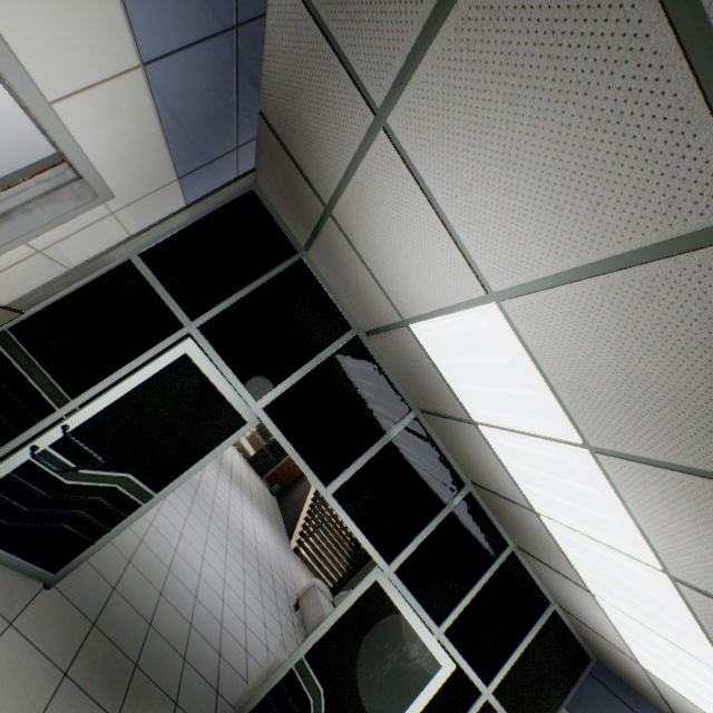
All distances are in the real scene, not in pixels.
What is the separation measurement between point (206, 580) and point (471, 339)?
5.13 meters

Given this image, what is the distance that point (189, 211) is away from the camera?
3025mm

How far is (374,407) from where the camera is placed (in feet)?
12.0

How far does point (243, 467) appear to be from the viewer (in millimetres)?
13828

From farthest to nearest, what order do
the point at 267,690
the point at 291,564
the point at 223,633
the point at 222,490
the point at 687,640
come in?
the point at 291,564, the point at 222,490, the point at 223,633, the point at 267,690, the point at 687,640

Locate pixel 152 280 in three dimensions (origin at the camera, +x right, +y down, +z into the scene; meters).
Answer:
(-1.74, -0.65, 3.04)

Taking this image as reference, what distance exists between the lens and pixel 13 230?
200 centimetres

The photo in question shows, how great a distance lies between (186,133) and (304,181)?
2.56 feet

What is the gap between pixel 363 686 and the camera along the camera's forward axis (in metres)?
3.14

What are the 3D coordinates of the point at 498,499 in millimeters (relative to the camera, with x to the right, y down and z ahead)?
(1432, 1443, 3594)

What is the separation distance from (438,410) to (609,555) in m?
1.59

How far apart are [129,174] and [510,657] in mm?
5823

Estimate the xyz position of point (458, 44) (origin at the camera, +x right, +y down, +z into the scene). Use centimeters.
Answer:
(33, -102, 117)

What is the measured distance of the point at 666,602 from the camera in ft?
7.61

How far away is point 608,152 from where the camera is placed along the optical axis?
1.03 meters

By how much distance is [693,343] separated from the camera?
1.18 metres

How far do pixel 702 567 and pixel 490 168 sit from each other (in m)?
2.26

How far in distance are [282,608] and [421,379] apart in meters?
6.19

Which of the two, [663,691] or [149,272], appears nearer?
[149,272]

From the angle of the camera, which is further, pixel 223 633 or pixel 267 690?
pixel 223 633

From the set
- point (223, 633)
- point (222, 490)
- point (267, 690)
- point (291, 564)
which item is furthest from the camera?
point (291, 564)

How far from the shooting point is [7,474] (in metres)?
2.39

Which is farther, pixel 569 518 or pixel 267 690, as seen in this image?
pixel 267 690
